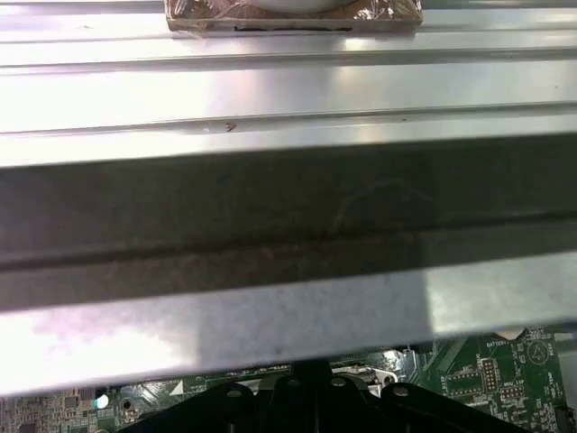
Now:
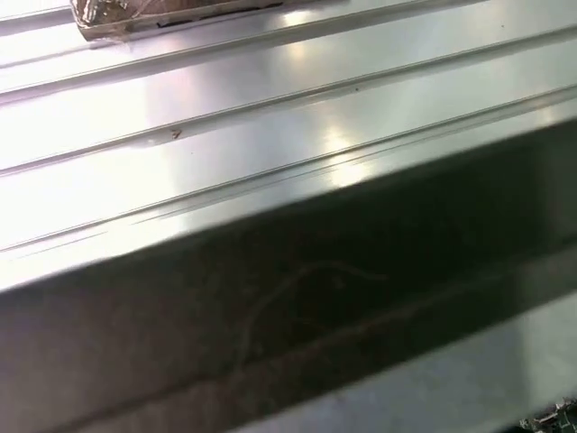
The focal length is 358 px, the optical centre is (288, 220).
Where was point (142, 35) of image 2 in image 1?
[219, 35]
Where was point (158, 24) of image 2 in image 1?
[235, 27]
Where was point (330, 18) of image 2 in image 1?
[392, 50]
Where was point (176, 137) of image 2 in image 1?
[229, 130]
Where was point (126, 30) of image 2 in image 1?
[206, 27]
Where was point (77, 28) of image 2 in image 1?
[165, 18]
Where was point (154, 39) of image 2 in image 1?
[229, 39]
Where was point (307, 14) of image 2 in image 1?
[373, 43]
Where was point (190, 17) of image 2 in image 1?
[265, 26]
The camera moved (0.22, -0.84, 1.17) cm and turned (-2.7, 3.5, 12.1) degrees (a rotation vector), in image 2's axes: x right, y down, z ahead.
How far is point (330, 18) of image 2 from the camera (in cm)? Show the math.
Match in image 1: (392, 50)
Lens distortion: small
With the camera's turn undone = (392, 50) rotated by (2.7, -3.5, -12.1) degrees = (331, 15)
Shift in y = 15 - 18 = -3 px, too small to triangulate
Depth by eye ≈ 21.8 cm
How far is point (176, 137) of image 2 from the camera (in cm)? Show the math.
Match in image 1: (229, 130)
Lens distortion: small
With the camera's turn undone = (229, 130) rotated by (2.7, -3.5, -12.1) degrees = (186, 128)
Shift in x = 186 - 176 = 10 px
Pixels from centre = 186 - 288 = -102 px
Depth = (focal length · move right - pixels from centre · move ahead) / shift = (358 · 0.22 - (-102) · 1.17) / 10 = (78.76 - (-119.34)) / 10 = 198.1 / 10 = 19.8 cm
